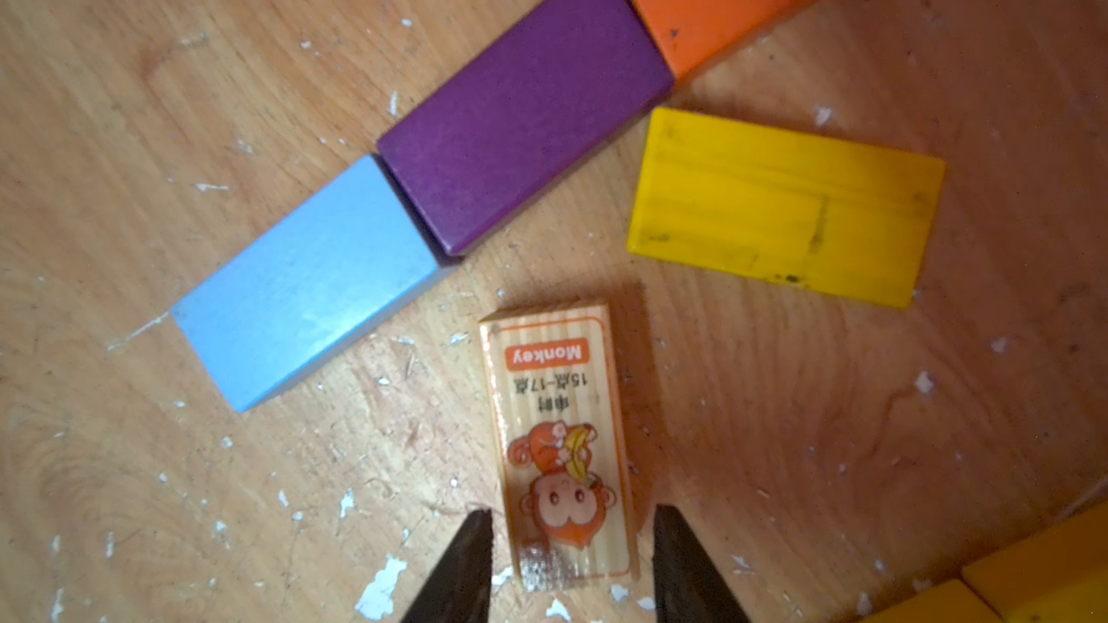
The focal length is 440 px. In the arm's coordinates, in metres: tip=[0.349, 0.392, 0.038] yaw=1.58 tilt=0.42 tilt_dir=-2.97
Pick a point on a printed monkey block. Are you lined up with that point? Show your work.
Printed monkey block: at (557, 445)
Going straight down, the gripper lands at: (580, 525)
Error right in the image ≈ -0.005 m
Error up in the image ≈ 0.017 m
Image right, in the arm's axes = (cos(yaw), sin(yaw)) = (cos(1.58), sin(1.58)) = (-0.009, 1.000)
Image up, in the arm's axes = (-sin(yaw), cos(yaw)) = (-1.000, -0.009)
Move = error right × image right + error up × image up = -0.005 × (-0.009, 1.000) + 0.017 × (-1.000, -0.009) = (-0.017, -0.005) m
New position = tip + move = (0.349, 0.392) + (-0.017, -0.005) = (0.332, 0.387) m
Distance to move = √((-0.017)² + (-0.005)²) = 0.018 m
Lined up (within 0.02 m)? 0.018 < 0.02, so yes
